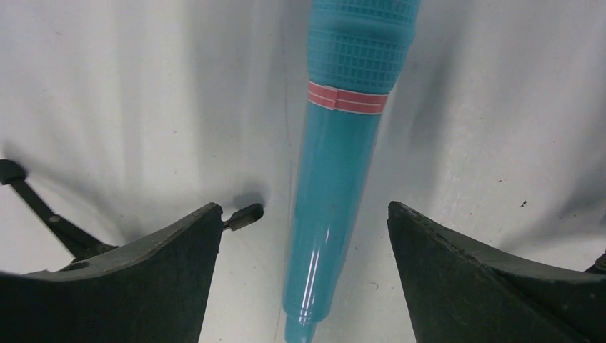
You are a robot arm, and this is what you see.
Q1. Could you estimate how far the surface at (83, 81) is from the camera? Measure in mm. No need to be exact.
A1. Somewhere near 201 mm.

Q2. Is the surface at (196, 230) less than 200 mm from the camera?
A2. Yes.

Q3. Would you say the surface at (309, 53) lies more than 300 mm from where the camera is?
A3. No.

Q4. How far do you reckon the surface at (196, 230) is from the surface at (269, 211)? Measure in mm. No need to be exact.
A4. 90 mm or so.

